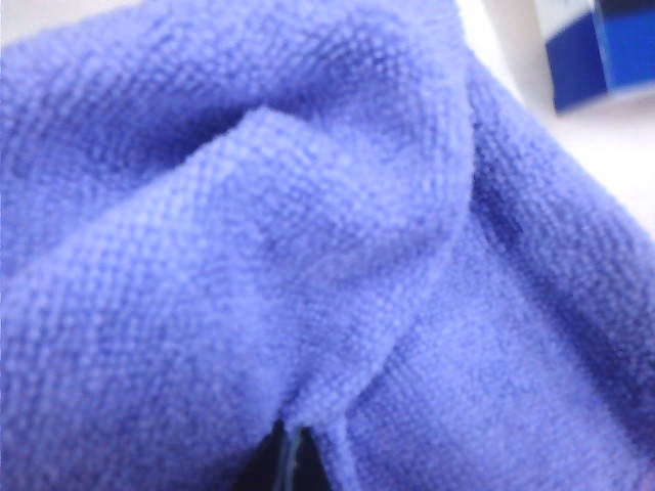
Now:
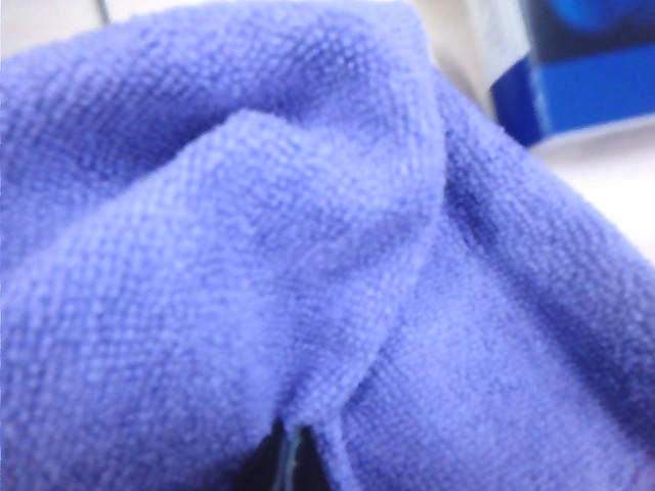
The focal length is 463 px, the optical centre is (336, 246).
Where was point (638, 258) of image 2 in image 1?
out of view
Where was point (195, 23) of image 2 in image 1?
moved
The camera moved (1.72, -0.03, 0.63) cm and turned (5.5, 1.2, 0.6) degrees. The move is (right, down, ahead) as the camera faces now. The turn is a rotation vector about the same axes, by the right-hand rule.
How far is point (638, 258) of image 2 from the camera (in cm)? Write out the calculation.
In image 1: out of view, so can't triangulate
Depth ≈ 9.6 cm
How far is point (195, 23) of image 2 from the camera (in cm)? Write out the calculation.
In image 1: it moved, so can't triangulate
Depth ≈ 7.7 cm
